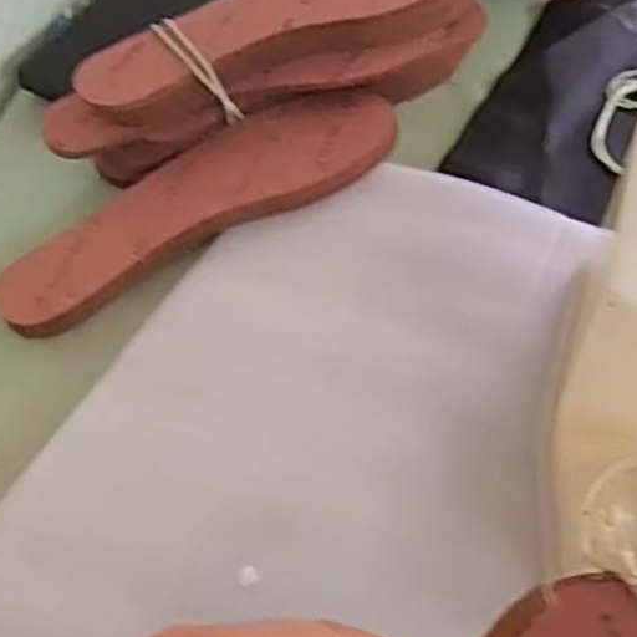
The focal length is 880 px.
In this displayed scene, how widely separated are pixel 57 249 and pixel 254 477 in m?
0.17

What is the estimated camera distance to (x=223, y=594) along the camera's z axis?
1.168 feet

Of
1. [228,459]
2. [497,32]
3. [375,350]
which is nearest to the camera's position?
[228,459]

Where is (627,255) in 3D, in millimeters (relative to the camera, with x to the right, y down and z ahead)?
(114, -23, 315)

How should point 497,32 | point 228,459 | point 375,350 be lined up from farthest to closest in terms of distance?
point 497,32 → point 375,350 → point 228,459

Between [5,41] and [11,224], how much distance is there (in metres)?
0.14

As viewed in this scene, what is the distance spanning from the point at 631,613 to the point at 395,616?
0.485 feet

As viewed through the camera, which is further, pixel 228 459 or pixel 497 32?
pixel 497 32

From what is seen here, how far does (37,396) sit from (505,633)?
0.29 m

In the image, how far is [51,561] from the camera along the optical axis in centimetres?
36.9

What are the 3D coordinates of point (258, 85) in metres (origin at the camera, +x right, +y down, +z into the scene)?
(-0.033, -0.134, 0.514)

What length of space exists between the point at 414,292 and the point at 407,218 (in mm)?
49

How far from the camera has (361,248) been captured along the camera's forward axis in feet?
1.55

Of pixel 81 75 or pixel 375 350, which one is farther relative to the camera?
pixel 81 75

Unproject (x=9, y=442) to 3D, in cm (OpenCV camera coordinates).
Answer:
(-14.3, 5.8, 43.4)

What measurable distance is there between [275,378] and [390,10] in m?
0.23

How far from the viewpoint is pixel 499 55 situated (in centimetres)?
56.8

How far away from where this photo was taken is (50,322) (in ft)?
1.50

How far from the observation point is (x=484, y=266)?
0.46 m

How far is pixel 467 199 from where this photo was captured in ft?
1.61

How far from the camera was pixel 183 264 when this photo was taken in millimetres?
475

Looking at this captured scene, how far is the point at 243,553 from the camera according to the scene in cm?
36.7

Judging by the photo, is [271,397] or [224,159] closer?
[271,397]
